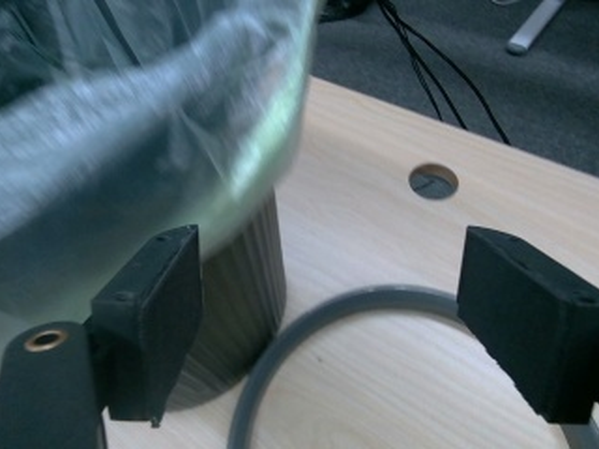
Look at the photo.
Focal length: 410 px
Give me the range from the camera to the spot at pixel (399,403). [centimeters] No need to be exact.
The camera sees the spot at pixel (399,403) at a depth of 31 centimeters.

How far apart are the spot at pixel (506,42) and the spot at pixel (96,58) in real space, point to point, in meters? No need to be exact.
Straight-line distance, the spot at pixel (506,42) to the spot at pixel (96,58): 1.67 meters.

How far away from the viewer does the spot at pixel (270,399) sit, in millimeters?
Along the camera's viewing axis, the spot at pixel (270,399) is 317 millimeters out.

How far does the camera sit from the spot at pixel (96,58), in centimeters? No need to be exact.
The spot at pixel (96,58) lies at roughly 25 centimeters from the camera.

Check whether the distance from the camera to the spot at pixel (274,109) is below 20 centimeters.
yes

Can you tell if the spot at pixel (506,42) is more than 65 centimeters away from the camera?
yes

